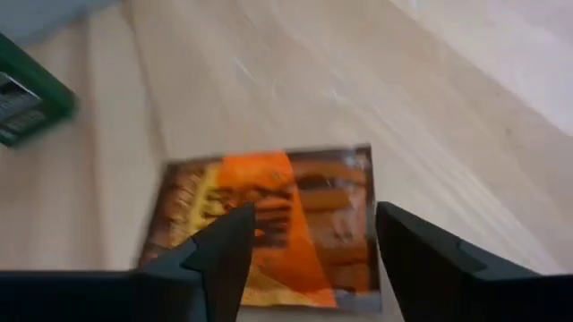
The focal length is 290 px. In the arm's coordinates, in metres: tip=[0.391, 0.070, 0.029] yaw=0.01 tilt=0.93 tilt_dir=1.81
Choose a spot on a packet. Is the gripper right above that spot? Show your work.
Packet: at (268, 223)
Going straight down, the gripper lands at: (324, 223)
Gap right in the image ≈ -0.025 m
Gap up in the image ≈ 0.002 m
Image right, in the arm's axes = (cos(yaw), sin(yaw)) = (cos(0.01), sin(0.01)) = (1.000, 0.010)
Image up, in the arm's axes = (-sin(yaw), cos(yaw)) = (-0.010, 1.000)
Move = gap right * image right + gap up * image up = -0.025 * (1.000, 0.010) + 0.002 * (-0.010, 1.000) = (-0.025, 0.002) m
New position = tip + move = (0.391, 0.070) + (-0.025, 0.002) = (0.366, 0.072) m
Distance to move = sqrt((-0.025)^2 + 0.002^2) = 0.025 m
Lined up (within 0.02 m)? 0.025 >= 0.02, so no
